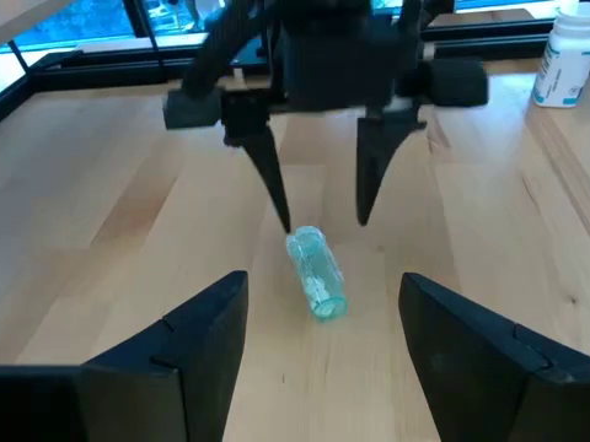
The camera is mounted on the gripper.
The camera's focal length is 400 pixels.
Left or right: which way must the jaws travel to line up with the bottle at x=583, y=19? Hmm, right.
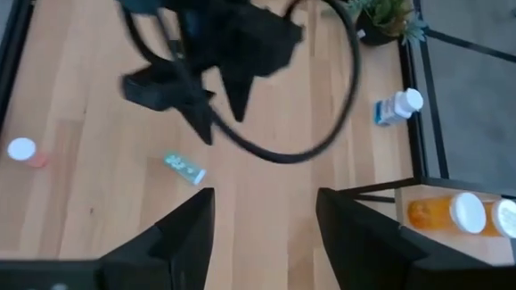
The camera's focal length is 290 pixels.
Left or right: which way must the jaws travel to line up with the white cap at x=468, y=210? Hmm, right.
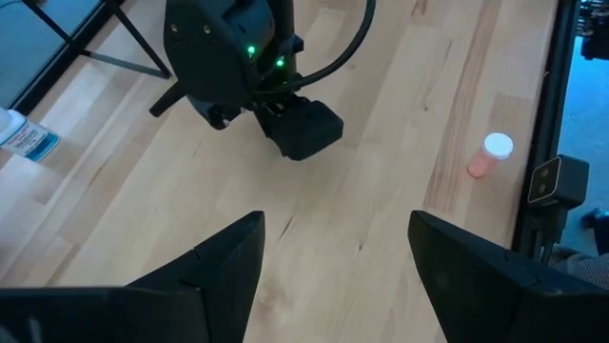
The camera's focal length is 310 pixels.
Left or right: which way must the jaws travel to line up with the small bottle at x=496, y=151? Hmm, right.
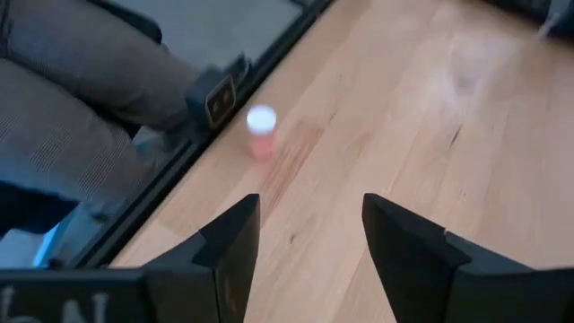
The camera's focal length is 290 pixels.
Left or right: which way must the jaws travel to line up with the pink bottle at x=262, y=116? Hmm, left.
